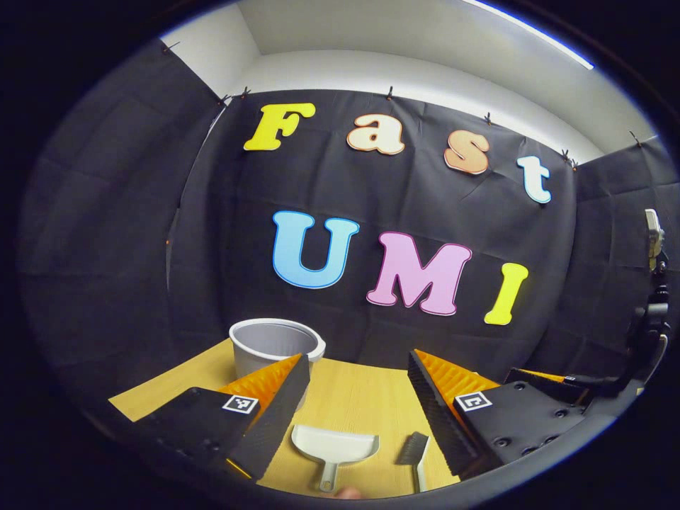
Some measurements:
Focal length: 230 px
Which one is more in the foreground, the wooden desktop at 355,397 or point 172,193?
the wooden desktop at 355,397

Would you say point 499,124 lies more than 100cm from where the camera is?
no

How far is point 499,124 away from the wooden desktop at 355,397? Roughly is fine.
97cm

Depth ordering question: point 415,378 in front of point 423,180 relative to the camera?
yes

